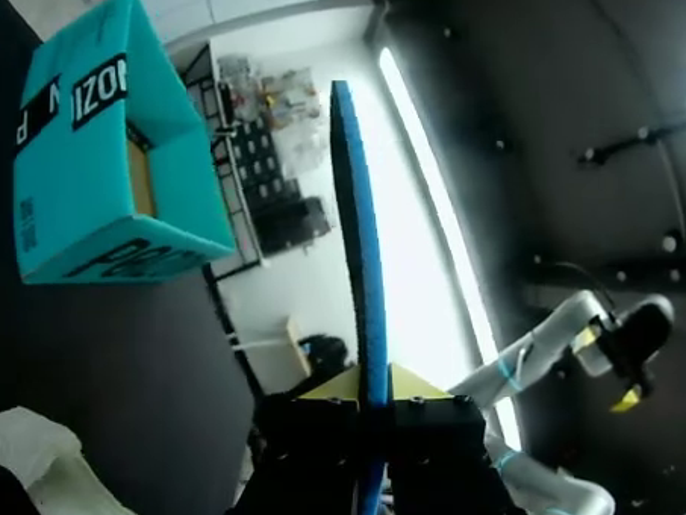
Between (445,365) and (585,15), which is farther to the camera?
(445,365)

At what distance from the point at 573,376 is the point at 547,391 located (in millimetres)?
403

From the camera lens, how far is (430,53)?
2945mm

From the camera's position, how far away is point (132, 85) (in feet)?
1.203

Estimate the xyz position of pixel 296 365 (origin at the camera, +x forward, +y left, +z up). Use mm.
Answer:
(3143, 499, -1108)

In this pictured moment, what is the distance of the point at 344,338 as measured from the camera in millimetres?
3169

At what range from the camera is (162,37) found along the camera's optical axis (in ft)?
7.247

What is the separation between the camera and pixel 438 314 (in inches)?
131.12

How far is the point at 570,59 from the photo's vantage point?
5.268ft

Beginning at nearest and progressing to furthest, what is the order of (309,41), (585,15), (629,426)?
(585,15), (629,426), (309,41)

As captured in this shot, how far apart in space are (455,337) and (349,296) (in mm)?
1297

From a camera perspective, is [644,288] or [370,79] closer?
[644,288]

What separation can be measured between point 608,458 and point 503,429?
148.5 centimetres

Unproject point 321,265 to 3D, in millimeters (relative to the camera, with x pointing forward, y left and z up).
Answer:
(3154, 210, -83)

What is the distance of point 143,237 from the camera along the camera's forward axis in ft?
0.835

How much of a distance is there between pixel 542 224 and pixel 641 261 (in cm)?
115.6

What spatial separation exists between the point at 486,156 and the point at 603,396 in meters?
2.942

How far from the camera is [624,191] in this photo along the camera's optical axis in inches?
63.07

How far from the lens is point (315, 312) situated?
3.137 meters

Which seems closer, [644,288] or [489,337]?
[644,288]

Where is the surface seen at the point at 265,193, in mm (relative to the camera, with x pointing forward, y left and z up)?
(2717, 685, 556)

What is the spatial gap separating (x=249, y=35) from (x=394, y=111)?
186.9 centimetres

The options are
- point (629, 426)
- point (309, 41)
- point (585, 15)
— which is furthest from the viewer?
point (309, 41)
